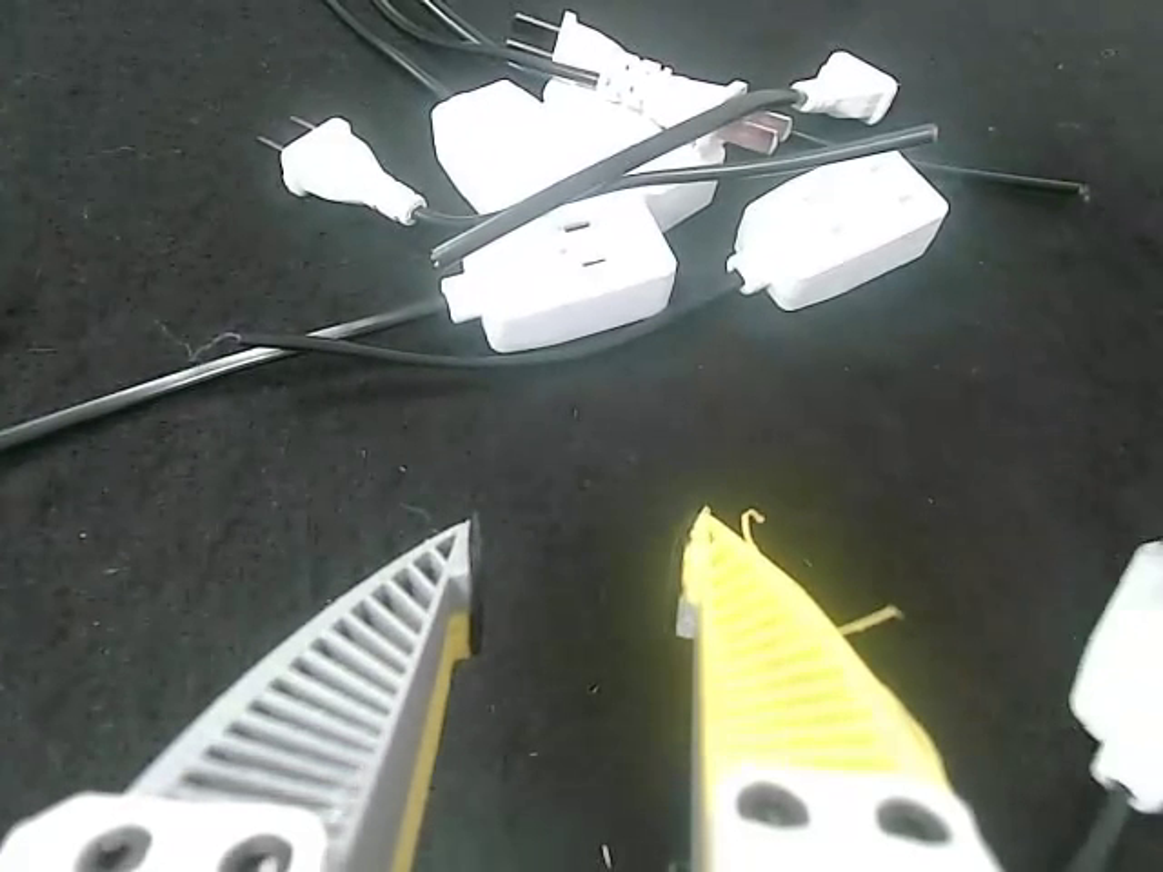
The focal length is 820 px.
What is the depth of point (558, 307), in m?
0.199
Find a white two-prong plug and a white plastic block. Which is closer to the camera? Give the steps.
White two-prong plug: at (329, 164), depth ≈ 22.3 cm
White plastic block: at (591, 267), depth ≈ 20.0 cm
Depths: 20.0 < 22.3
Answer: white plastic block
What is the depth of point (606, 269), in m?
0.201
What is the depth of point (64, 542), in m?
0.176
